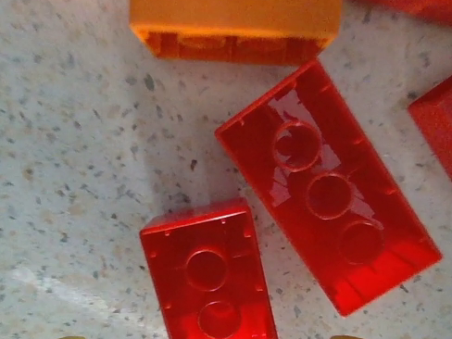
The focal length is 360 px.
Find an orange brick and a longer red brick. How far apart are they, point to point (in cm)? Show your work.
Orange brick: at (235, 26), depth ≈ 8.2 cm
Longer red brick: at (328, 186), depth ≈ 9.7 cm
Difference across the image ≈ 4.4 cm
Depth difference = 9.7 − 8.2 = 1.5 cm
Straight-line distance = √(difference across the image² + depth difference²) = √(4.4² + 1.5²) = 4.6 cm
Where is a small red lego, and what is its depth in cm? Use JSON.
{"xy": [211, 288], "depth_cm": 10.5}
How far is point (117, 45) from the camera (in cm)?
11.4
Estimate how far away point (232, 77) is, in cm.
11.3
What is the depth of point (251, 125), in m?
0.094
